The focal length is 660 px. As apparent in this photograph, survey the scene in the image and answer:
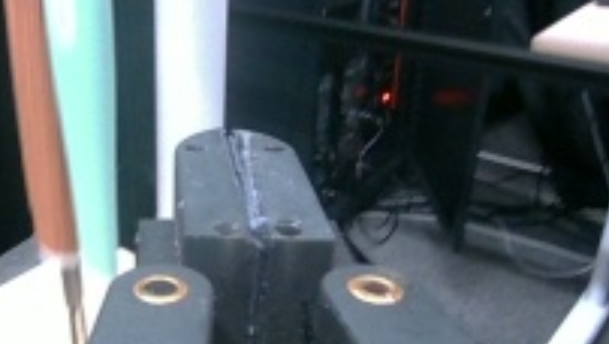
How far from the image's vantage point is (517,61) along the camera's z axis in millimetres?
1056

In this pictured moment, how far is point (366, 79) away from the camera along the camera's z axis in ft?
6.92

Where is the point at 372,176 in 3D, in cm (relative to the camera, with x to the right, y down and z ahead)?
(19.9, 1.2, 212.6)

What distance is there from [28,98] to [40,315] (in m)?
0.52

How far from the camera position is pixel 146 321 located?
0.206 ft

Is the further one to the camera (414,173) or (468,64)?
(414,173)

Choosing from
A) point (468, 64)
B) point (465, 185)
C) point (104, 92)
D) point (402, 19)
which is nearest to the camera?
point (104, 92)

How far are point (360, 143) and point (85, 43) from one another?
198.0 centimetres

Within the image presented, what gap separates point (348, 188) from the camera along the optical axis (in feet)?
6.66

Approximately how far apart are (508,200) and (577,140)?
282mm

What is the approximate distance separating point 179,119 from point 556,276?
1.84 metres

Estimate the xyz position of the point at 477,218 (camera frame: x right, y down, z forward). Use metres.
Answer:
(0.503, 0.138, 2.118)

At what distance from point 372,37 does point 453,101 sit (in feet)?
2.25

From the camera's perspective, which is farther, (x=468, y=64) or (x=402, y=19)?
(x=402, y=19)

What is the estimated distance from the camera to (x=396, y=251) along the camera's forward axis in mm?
1925

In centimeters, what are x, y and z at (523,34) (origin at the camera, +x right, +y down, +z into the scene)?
(57.3, -37.3, 190.1)

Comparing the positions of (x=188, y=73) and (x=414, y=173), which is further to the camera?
(x=414, y=173)

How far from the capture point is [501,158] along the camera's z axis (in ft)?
7.62

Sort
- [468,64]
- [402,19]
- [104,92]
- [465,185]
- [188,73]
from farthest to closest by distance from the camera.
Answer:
1. [402,19]
2. [465,185]
3. [468,64]
4. [188,73]
5. [104,92]

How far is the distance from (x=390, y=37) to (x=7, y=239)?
0.99m

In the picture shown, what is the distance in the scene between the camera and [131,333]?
0.198ft

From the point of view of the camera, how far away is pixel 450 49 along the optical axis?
3.615ft

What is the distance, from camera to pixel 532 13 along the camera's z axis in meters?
1.91
